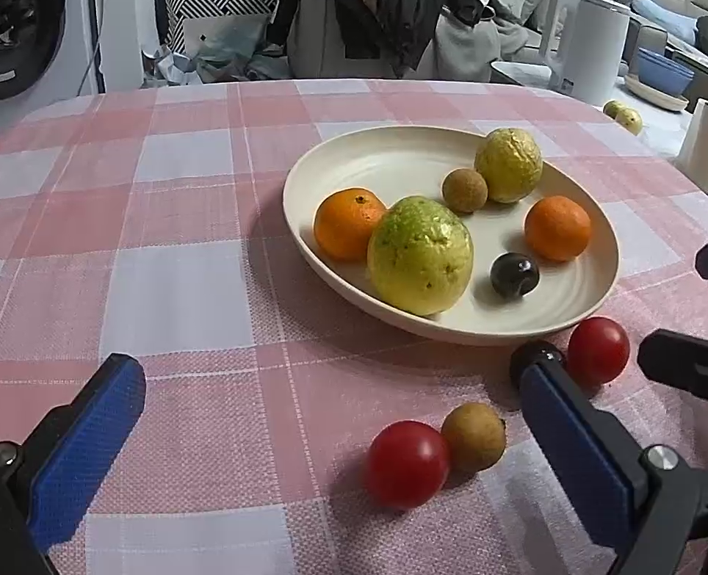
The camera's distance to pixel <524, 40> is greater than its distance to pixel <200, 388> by 98.2 centimetres.
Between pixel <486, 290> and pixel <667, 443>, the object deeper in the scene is pixel <486, 290>.
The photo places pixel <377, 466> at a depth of 13.8 centimetres.
